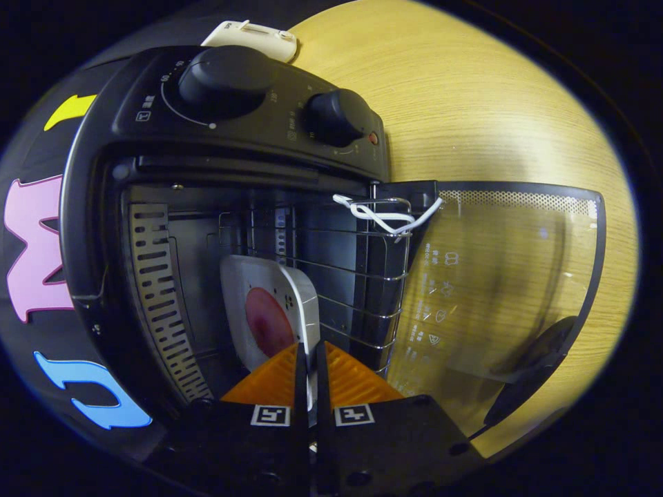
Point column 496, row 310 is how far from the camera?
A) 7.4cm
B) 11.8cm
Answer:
B)
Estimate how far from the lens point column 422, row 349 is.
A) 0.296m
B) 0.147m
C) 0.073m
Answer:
B)
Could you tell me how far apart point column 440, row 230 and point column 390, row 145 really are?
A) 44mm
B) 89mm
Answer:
B)
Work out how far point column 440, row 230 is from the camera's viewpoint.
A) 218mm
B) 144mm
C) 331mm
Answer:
B)
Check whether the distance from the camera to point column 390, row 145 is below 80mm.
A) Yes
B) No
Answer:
B)
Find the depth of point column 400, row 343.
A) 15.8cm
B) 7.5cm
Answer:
A)
